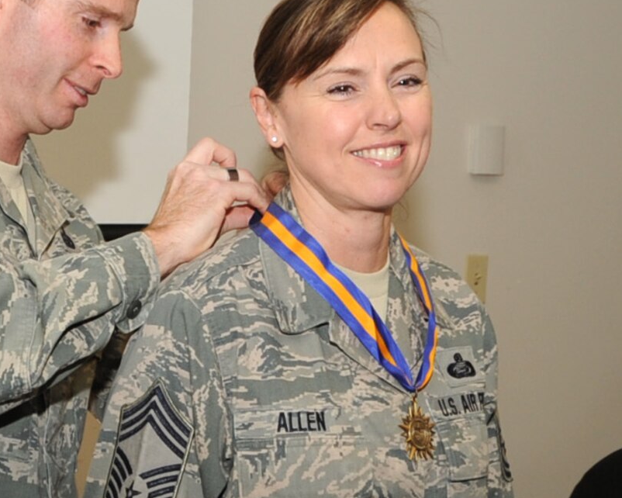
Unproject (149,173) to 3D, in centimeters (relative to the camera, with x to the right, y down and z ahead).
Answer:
(-38, -18, 348)

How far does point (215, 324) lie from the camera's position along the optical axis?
1.61m

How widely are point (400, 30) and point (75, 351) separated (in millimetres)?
515

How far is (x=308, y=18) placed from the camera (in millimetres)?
1667

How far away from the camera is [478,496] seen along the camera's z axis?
1740mm

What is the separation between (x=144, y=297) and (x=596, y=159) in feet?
10.2

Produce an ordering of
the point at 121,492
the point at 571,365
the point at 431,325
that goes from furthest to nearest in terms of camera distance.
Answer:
the point at 571,365, the point at 431,325, the point at 121,492

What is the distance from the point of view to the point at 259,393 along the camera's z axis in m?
1.59

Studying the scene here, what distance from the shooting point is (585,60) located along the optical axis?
14.7 feet

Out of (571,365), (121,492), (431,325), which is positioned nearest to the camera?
(121,492)

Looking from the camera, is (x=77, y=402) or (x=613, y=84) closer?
(x=77, y=402)

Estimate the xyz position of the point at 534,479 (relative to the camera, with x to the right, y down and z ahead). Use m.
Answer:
(0.65, 0.67, 4.41)

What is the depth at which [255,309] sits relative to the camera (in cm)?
163

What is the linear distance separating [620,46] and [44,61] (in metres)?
3.10

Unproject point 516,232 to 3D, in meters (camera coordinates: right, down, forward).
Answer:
(0.58, -0.05, 4.33)

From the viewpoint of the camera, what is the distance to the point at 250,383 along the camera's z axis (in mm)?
1592

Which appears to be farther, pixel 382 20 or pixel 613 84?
pixel 613 84

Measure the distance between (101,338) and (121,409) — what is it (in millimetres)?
78

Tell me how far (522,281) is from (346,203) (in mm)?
2733

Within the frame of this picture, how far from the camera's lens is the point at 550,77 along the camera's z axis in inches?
173

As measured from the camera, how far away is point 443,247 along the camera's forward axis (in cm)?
414

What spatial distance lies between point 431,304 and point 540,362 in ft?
8.72

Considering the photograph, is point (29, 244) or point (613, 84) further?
point (613, 84)
